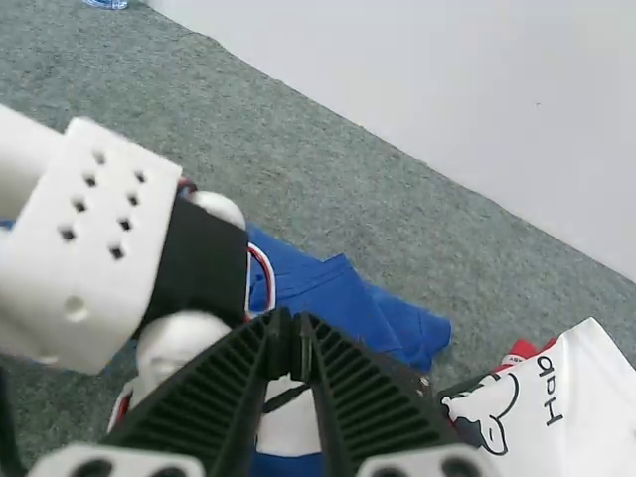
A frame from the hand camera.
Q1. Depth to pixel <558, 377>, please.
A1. 33.7 centimetres

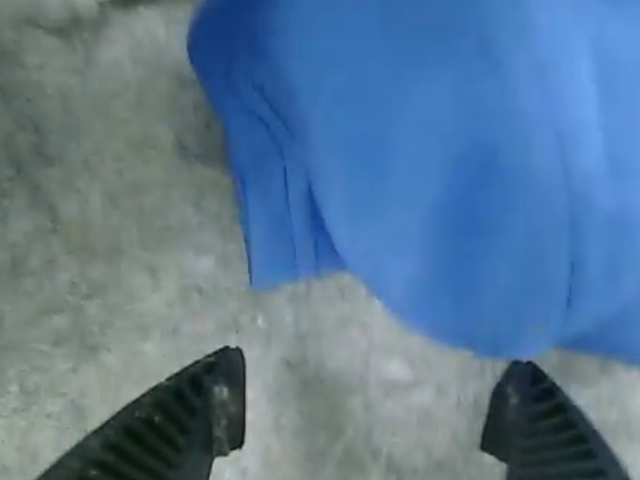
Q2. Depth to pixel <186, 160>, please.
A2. 16.8 centimetres

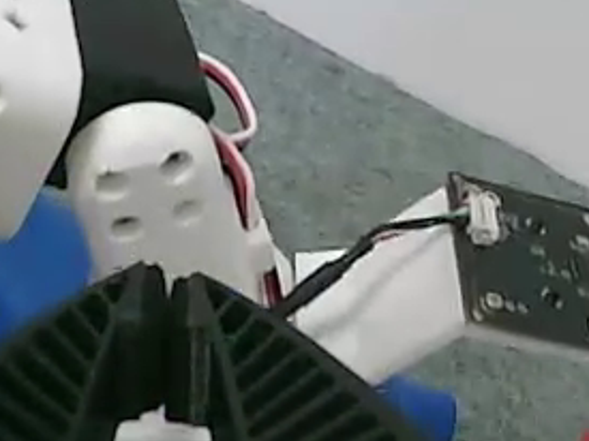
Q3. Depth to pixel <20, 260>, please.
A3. 39.7 centimetres

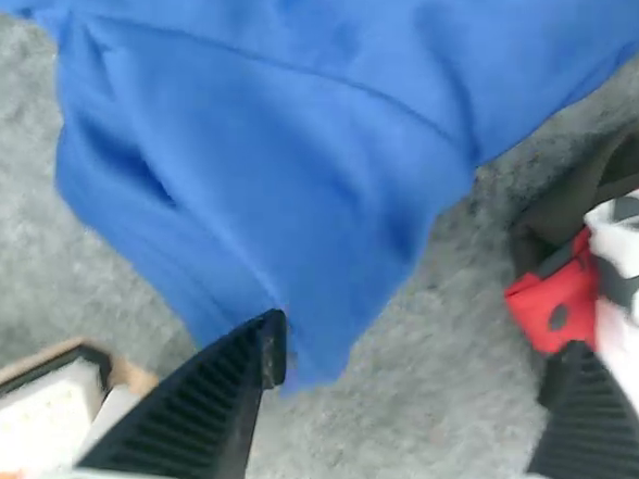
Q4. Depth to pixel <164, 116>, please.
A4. 17.3 centimetres

